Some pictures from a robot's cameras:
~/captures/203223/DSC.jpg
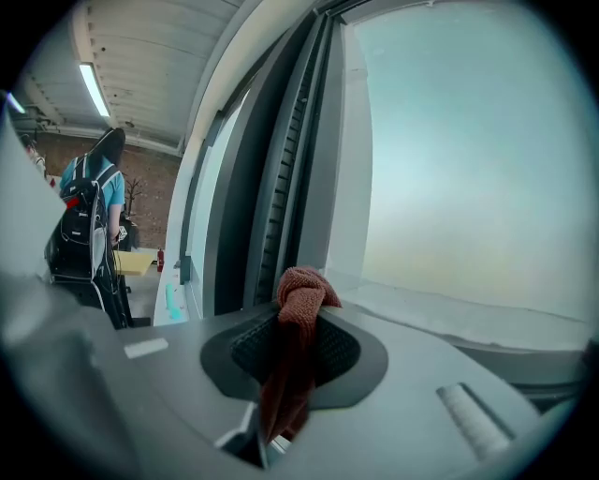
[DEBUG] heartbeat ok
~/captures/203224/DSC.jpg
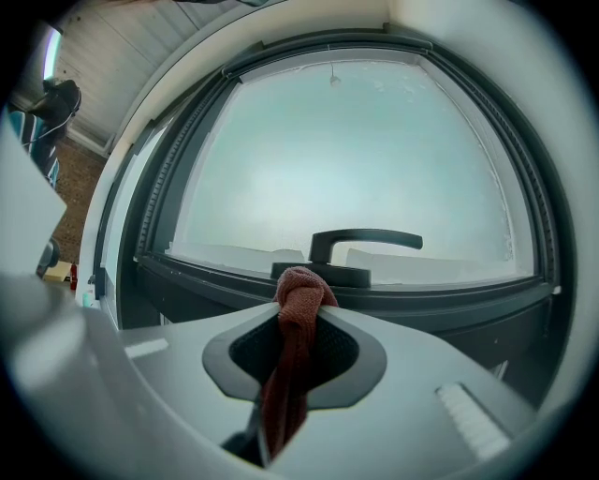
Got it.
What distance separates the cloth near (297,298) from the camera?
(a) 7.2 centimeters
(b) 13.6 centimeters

(a)

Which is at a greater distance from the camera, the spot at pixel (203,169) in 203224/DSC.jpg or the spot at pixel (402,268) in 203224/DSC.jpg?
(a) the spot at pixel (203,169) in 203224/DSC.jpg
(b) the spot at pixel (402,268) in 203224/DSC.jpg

(a)

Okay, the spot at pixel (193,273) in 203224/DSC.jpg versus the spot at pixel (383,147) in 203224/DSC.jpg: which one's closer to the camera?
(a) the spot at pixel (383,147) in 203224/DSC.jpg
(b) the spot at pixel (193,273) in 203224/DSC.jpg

(b)

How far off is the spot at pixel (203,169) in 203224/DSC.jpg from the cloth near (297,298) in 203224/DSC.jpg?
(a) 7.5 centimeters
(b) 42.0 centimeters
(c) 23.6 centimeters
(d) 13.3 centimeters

(b)

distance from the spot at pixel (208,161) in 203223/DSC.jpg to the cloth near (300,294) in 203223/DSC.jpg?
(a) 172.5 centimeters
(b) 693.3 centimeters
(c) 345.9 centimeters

(a)

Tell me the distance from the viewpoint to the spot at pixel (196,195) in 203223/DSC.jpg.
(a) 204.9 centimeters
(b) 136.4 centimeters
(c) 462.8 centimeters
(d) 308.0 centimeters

(b)

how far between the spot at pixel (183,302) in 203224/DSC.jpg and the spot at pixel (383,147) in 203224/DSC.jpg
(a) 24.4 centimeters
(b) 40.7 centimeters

(b)

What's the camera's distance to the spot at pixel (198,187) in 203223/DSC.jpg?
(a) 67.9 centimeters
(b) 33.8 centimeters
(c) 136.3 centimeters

(c)

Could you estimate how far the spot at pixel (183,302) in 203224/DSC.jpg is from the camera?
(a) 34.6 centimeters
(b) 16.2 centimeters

(b)

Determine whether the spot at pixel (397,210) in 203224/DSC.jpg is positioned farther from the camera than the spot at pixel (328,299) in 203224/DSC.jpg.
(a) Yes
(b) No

(a)

